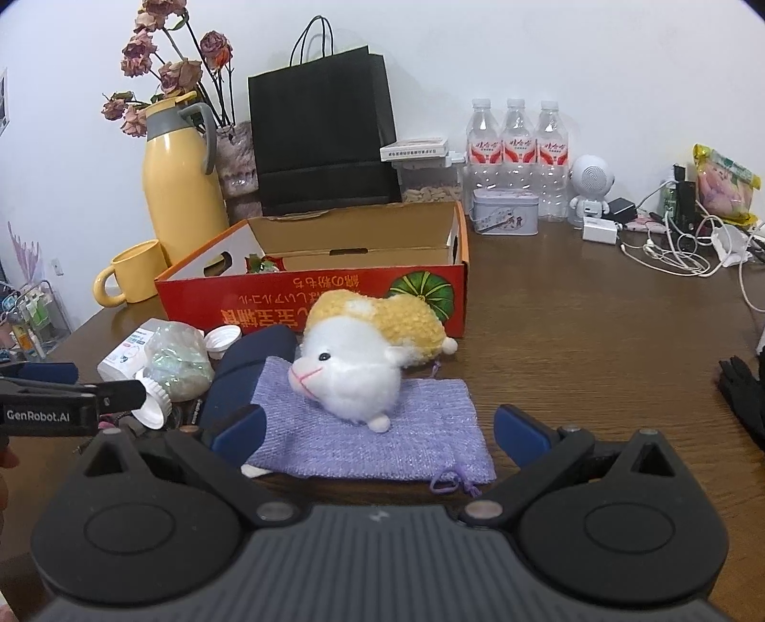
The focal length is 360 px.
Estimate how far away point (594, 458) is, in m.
0.075
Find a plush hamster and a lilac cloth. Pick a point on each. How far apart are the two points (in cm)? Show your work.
Plush hamster: at (402, 318), depth ≈ 24.8 cm
Lilac cloth: at (434, 433), depth ≈ 20.0 cm
Gap across the image ≈ 6.9 cm
Depth gap = 24.8 − 20.0 = 4.8 cm
Total distance = √(gap across the image² + depth gap²) = √(6.9² + 4.8²) = 8.4 cm
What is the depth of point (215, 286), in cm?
31.9
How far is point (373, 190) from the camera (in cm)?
57.2
